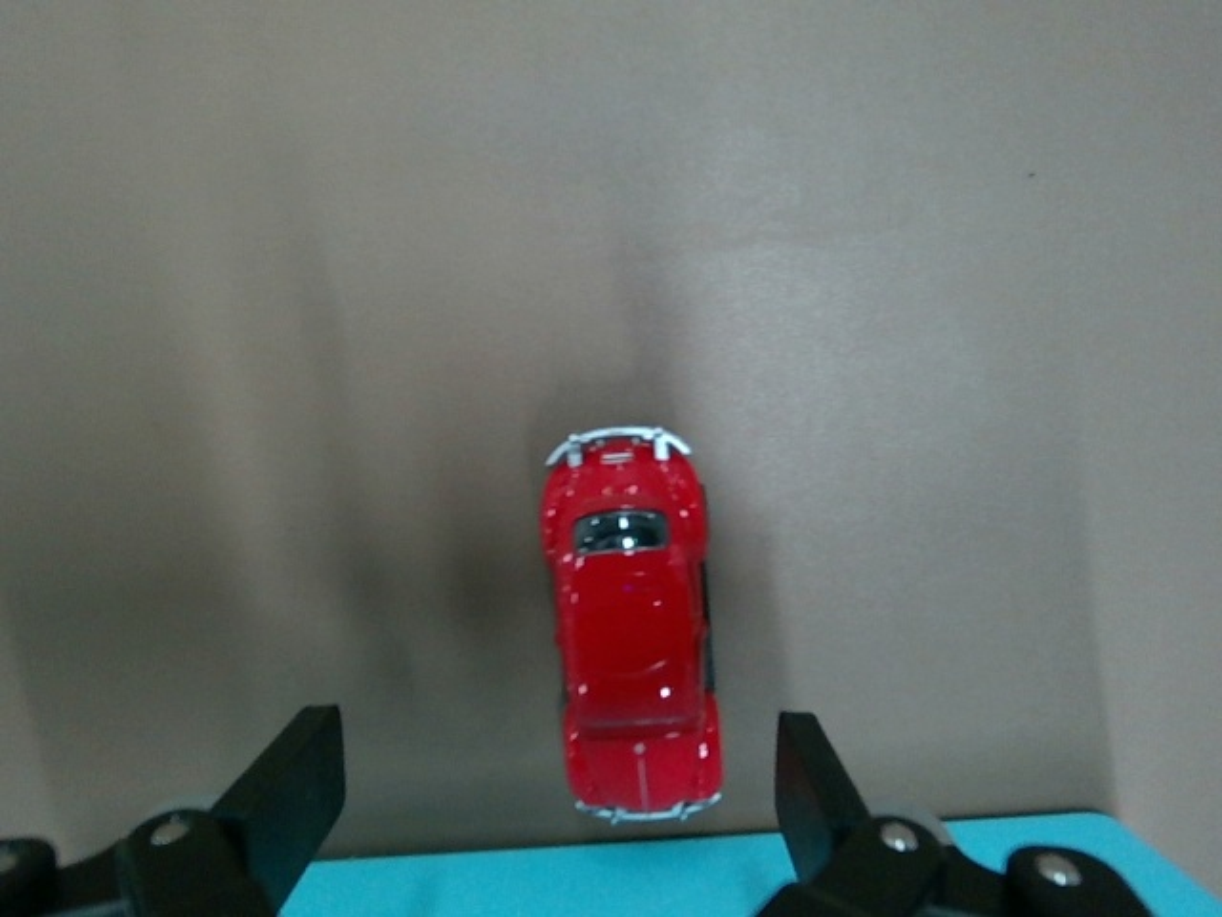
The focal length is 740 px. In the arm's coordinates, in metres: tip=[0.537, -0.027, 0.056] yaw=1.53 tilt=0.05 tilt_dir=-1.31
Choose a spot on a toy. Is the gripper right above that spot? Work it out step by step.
Toy: pixel (632, 631)
Going straight down, the gripper lands at: (578, 676)
Gap right in the picture: about 0.014 m
Gap up in the picture: about 0.013 m
Picture right, in the arm's axes = (cos(yaw), sin(yaw)) = (cos(1.53), sin(1.53)) = (0.041, 0.999)
Picture up, in the arm's axes = (-sin(yaw), cos(yaw)) = (-0.999, 0.041)
Move = gap right * picture right + gap up * picture up = 0.014 * (0.041, 0.999) + 0.013 * (-0.999, 0.041) = (-0.012, 0.015) m
Goal = tip + move = (0.537, -0.027) + (-0.012, 0.015) = (0.525, -0.012) m
Distance to move = sqrt((-0.012)^2 + 0.015^2) = 0.019 m
Lined up (within 0.02 m)? 0.019 < 0.02, so yes
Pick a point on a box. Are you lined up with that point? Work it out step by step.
Box: pixel (726, 883)
Going straight down, the gripper lands at: (578, 676)
Gap right in the picture: about 0.040 m
Gap up in the picture: about -0.064 m
Picture right, in the arm's axes = (cos(yaw), sin(yaw)) = (cos(1.53), sin(1.53)) = (0.041, 0.999)
Picture up, in the arm's axes = (-sin(yaw), cos(yaw)) = (-0.999, 0.041)
Move = gap right * picture right + gap up * picture up = 0.040 * (0.041, 0.999) + (-0.064) * (-0.999, 0.041) = (0.066, 0.037) m
Goal = tip + move = (0.537, -0.027) + (0.066, 0.037) = (0.603, 0.010) m
Distance to move = sqrt(0.066^2 + 0.037^2) = 0.076 m
Lined up (within 0.02 m)? 0.076 >= 0.02, so no
